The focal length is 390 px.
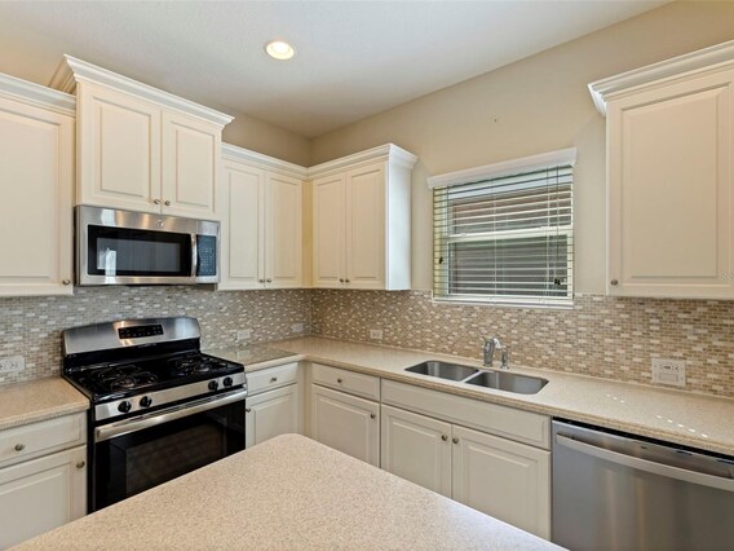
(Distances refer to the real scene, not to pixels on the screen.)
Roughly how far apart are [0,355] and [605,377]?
3.14 meters

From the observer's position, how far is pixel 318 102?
9.68 feet

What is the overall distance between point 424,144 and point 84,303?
8.05ft

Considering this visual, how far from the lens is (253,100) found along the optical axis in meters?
2.88

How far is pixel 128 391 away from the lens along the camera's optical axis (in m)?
1.79

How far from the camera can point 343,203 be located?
2.95 m

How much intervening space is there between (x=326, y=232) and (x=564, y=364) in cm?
187

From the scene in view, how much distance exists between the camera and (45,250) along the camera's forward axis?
1.81 meters

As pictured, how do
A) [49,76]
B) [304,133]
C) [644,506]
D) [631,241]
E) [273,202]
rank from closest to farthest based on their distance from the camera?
[644,506] → [631,241] → [49,76] → [273,202] → [304,133]

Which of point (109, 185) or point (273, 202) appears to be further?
point (273, 202)

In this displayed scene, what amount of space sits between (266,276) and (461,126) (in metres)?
1.76

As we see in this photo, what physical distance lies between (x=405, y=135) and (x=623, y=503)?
2538 millimetres

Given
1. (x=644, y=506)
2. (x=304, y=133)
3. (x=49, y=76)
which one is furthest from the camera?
(x=304, y=133)

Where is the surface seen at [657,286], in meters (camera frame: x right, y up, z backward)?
(1.25, -0.05, -1.73)

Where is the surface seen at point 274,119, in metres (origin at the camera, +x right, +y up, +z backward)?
(-0.78, 1.31, -3.22)

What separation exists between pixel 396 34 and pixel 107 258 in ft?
6.42

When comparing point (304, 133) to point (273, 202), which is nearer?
point (273, 202)

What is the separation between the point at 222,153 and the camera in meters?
2.60

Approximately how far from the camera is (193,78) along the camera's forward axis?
8.32 feet

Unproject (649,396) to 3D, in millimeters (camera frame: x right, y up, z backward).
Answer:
(1315, -564, -1861)

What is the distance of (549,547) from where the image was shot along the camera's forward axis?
78 centimetres

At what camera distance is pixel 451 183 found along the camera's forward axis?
2.72m

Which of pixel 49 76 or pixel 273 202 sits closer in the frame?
pixel 49 76
